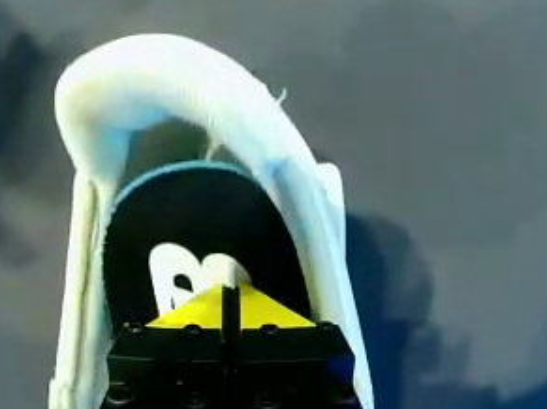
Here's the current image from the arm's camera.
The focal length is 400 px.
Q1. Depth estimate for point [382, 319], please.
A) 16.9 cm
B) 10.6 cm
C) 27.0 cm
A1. A) 16.9 cm

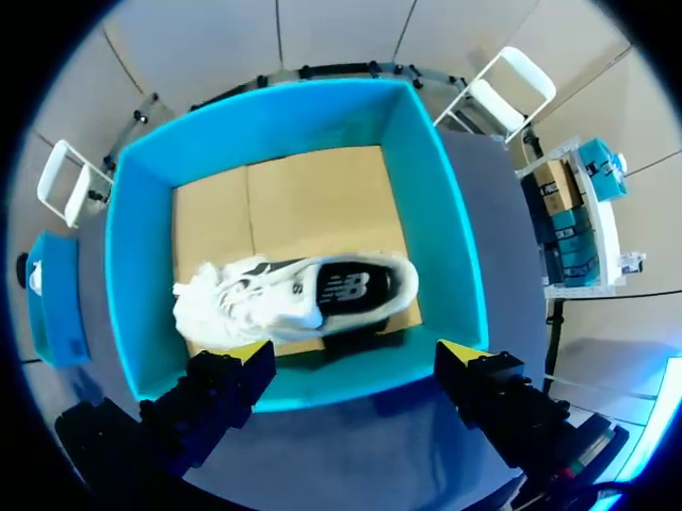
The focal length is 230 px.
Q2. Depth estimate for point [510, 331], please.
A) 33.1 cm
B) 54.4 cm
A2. A) 33.1 cm

